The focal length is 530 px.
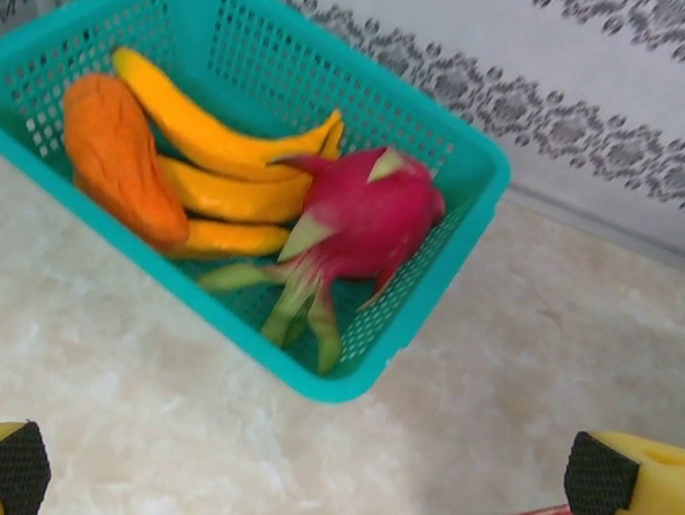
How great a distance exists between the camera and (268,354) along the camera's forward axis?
0.986 feet

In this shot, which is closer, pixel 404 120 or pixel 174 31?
pixel 404 120

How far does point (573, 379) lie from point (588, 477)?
414 mm

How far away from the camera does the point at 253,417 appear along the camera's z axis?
1.259 ft

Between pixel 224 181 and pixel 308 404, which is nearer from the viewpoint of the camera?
pixel 308 404

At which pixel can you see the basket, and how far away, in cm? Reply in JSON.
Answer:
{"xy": [333, 384], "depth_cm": 30.1}

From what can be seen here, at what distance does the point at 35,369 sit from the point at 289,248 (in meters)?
0.201

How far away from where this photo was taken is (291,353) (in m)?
0.409

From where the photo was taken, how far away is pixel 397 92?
1.444ft

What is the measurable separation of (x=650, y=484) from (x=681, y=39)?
0.463m

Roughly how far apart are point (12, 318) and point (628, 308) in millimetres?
538

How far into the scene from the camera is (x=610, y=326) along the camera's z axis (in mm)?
508

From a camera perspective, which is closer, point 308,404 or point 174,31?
point 308,404

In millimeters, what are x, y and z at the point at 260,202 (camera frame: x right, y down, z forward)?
(-68, -45, 433)

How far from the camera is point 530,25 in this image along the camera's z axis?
45.0cm

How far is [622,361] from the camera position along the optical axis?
0.491 m

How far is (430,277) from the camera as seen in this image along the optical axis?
35.5cm

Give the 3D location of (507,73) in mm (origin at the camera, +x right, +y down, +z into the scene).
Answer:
(148, -165, 489)
